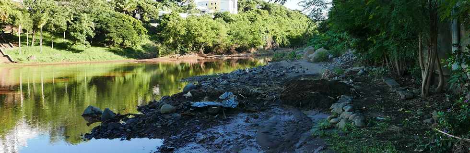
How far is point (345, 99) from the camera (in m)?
8.000
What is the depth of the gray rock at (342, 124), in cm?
603.5
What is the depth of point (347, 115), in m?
6.430
